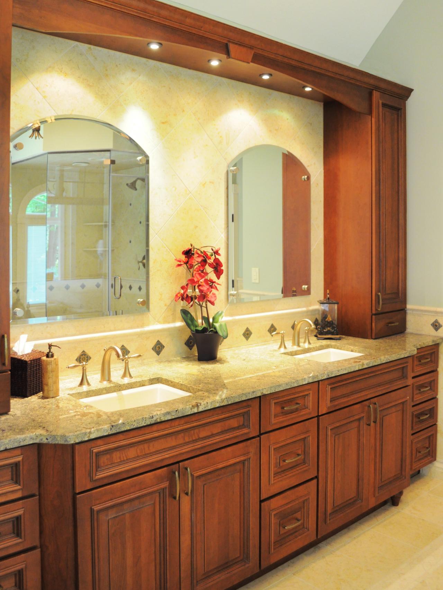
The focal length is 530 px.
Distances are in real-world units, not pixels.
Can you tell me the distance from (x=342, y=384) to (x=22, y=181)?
1.67m

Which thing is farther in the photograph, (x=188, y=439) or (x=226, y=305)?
(x=226, y=305)

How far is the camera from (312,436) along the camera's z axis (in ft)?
7.77

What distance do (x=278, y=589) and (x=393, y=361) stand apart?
1.26 meters

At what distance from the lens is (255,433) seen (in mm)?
2131

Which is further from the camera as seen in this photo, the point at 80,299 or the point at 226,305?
the point at 226,305

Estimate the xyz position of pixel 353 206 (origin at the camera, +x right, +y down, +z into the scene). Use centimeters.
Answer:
(81, -55, 325)

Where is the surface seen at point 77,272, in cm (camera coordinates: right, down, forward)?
(-62, -10, 227)

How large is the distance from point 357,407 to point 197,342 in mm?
850

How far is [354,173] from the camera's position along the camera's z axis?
3234mm

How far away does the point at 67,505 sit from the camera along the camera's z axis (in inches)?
63.6

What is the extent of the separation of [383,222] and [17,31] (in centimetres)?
221

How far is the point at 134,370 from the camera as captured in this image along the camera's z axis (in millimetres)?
2383

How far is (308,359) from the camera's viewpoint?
8.90 ft

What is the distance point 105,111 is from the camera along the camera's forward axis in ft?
7.68

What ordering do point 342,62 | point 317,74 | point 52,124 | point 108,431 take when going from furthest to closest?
point 342,62 > point 317,74 > point 52,124 > point 108,431

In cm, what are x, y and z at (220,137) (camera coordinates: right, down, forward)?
(0, -83, 279)

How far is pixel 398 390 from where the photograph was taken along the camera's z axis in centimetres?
287

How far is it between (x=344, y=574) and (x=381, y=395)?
873mm

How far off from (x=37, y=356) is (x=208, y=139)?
56.2 inches

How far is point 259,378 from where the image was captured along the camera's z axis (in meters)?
2.25

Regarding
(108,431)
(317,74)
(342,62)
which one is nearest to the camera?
(108,431)
